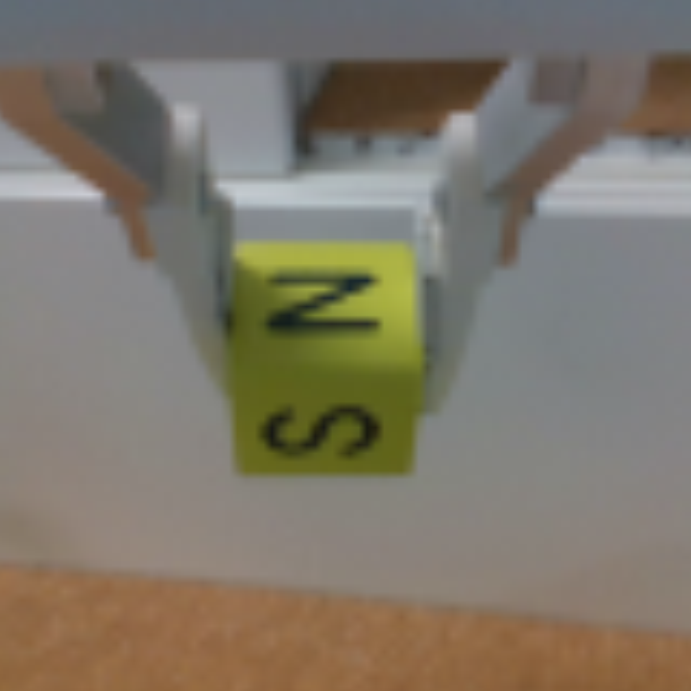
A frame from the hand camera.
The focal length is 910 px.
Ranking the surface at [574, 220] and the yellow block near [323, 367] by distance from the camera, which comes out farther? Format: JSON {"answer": "surface at [574, 220]"}
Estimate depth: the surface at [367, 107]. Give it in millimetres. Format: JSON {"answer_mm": 417}
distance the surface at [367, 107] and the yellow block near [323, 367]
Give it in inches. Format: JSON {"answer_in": 10.6}
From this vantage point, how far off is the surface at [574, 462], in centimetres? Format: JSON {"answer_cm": 42.4}
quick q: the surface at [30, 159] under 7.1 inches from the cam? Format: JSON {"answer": false}
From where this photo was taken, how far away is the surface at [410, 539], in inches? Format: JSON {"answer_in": 18.6}
